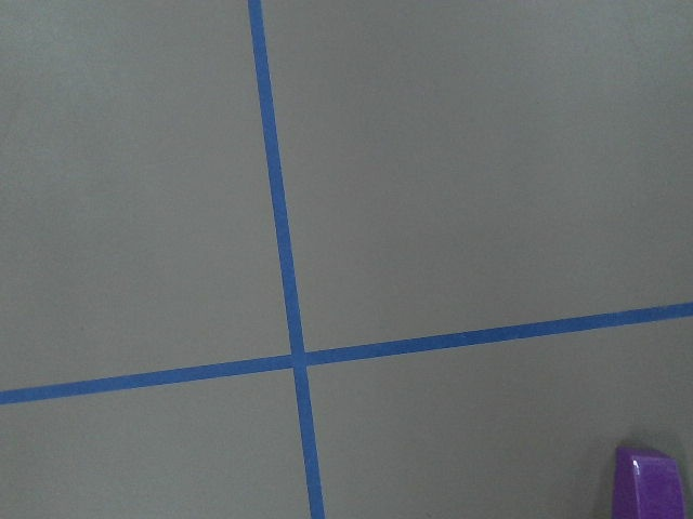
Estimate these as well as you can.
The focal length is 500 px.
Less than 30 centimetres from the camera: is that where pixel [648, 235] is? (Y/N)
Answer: N.
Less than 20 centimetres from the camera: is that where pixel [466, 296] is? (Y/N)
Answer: N.
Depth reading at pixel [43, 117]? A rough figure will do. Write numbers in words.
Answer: Thirty-nine centimetres.
